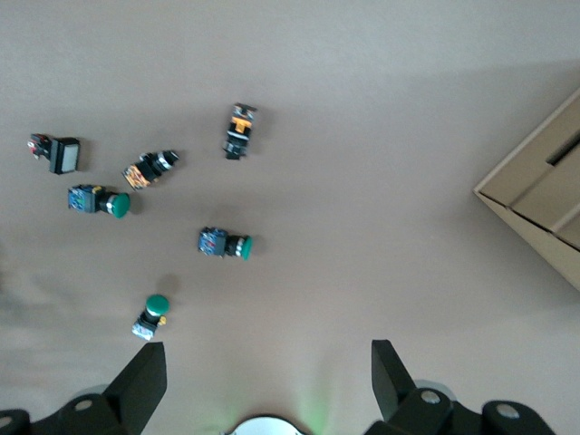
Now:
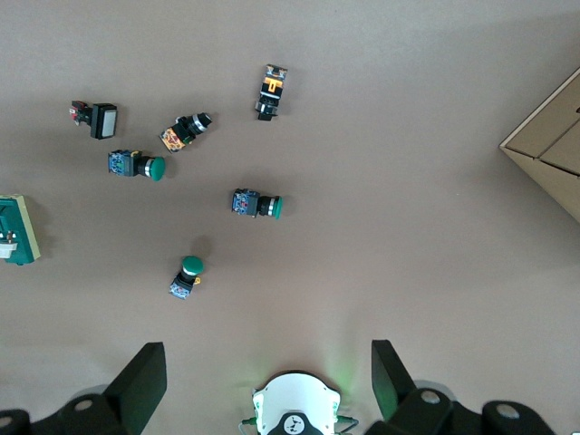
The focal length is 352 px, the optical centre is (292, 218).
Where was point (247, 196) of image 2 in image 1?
[215, 236]
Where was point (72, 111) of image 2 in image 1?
[31, 145]
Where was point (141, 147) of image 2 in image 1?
[104, 183]
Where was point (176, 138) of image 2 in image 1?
[140, 175]
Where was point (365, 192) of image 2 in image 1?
[337, 234]
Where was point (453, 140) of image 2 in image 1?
[427, 183]
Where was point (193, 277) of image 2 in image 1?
[157, 318]
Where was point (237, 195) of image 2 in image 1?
[204, 234]
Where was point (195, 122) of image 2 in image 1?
[160, 160]
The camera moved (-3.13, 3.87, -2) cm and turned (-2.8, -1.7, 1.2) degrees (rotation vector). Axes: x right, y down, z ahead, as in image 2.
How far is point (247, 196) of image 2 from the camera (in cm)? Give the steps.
Same point in image 1: (215, 236)
Lens distortion: small
Corrected for the turn = (215, 236) rotated by (2.8, 1.7, -1.2) degrees = (226, 220)
Shift in y = 220 - 196 = 24 px
Pixels from centre = 220 - 218 = 2 px
Depth = (focal length * move down - pixels from centre * move ahead) / shift = (352 * 3.87 - 2 * (-2)) / 24 = (1362.24 - (-4)) / 24 = 1366.24 / 24 = 56.9 cm
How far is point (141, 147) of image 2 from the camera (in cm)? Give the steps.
Same point in image 1: (104, 183)
Lens distortion: small
Corrected for the turn = (104, 183) rotated by (2.8, 1.7, -1.2) degrees = (115, 170)
Shift in x = 115 - 141 = -26 px
Pixels from centre = 115 - 292 = -177 px
Depth = (focal length * move right - pixels from centre * move ahead) / shift = (352 * (-3.13) - (-177) * (-2)) / (-26) = (-1101.76 - 354) / (-26) = -1455.76 / (-26) = 56.0 cm
